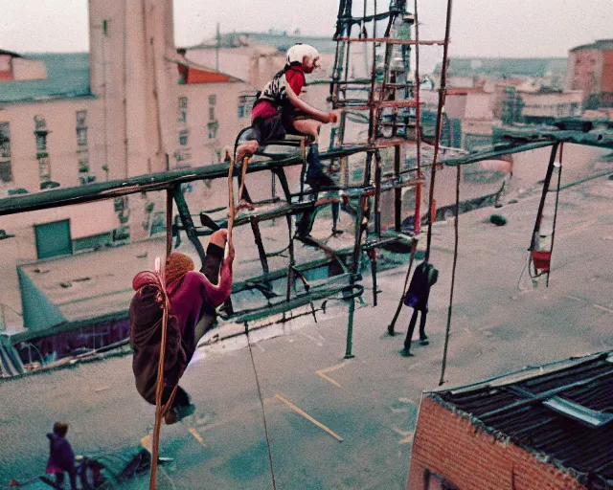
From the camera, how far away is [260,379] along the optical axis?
7301mm

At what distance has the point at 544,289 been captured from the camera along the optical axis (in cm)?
986

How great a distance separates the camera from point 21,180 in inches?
460

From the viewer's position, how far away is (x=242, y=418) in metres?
6.52

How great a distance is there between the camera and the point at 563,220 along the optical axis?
1349 cm

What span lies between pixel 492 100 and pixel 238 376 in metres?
13.2

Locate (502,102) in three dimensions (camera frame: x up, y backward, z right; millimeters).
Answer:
(4001, -17922, 5509)

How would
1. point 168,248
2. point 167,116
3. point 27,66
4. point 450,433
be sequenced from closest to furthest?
point 450,433
point 168,248
point 27,66
point 167,116

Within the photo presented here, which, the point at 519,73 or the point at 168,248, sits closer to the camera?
the point at 168,248

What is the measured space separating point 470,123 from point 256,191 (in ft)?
23.2

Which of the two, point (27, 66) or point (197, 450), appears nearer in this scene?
point (197, 450)

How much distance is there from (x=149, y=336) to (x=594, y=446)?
284 centimetres

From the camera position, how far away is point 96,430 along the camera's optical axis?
6352 mm

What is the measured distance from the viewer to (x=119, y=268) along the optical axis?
12.9 meters

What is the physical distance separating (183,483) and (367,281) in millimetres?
5469

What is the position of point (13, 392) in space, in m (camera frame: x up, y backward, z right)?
(-1.60, -6.91, -3.17)

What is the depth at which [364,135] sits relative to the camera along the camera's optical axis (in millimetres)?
13234

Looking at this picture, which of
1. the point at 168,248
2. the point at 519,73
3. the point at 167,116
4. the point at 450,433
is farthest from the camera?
the point at 519,73

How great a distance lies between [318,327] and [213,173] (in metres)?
3.91

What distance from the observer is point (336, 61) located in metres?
9.98

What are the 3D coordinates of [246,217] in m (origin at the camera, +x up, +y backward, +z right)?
(0.23, -5.41, -0.51)

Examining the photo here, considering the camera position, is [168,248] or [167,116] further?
[167,116]

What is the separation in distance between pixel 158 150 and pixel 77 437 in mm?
7730
